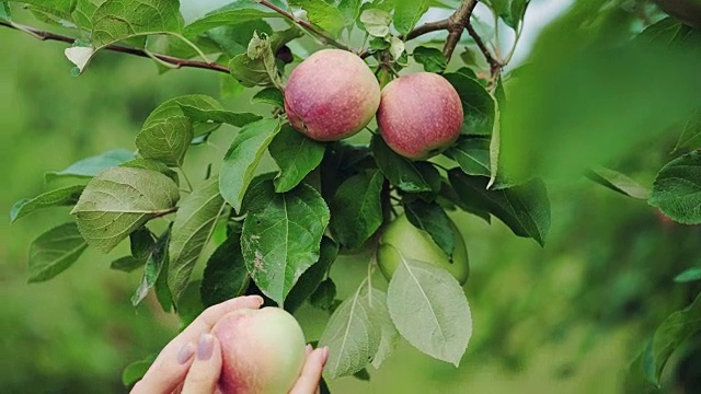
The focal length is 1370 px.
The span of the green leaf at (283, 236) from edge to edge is 52 millimetres.
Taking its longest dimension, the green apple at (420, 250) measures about 66 millimetres.
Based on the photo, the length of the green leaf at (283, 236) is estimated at 78 millimetres.
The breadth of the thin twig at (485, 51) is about 6 millimetres.
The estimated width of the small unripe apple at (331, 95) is 64 millimetres.
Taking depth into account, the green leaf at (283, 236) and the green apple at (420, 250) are 131 millimetres apart.
